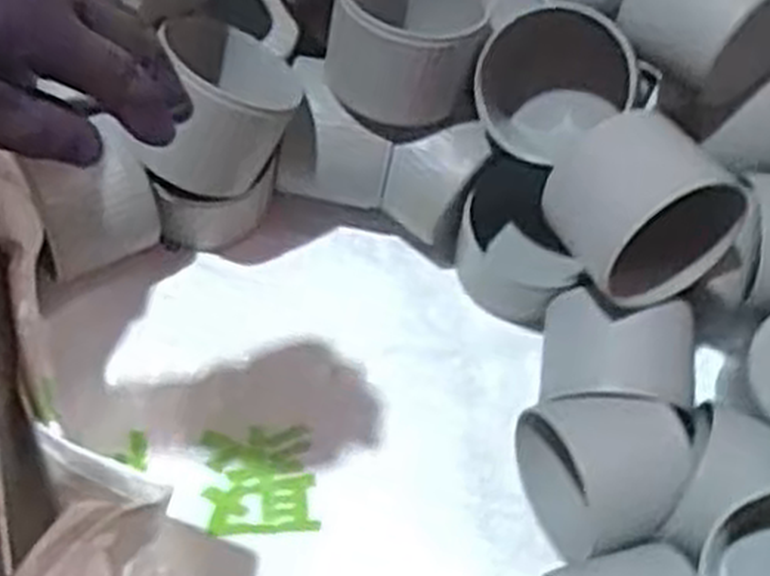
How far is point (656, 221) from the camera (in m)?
0.674
